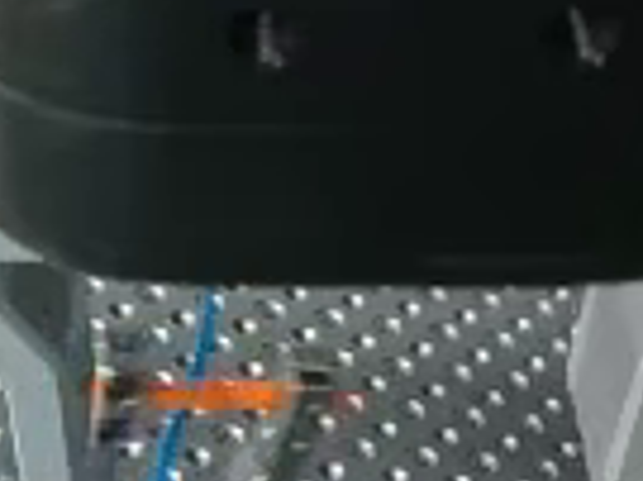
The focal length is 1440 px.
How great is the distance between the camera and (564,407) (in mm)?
469

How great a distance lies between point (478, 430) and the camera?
17.57 inches

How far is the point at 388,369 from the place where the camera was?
0.46 meters

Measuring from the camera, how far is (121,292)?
17.68 inches

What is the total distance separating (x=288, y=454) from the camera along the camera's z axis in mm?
191

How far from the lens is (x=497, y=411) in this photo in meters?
0.46

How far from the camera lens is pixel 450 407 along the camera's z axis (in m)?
0.45

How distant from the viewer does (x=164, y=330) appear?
17.41 inches

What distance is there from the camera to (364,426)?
0.43 m
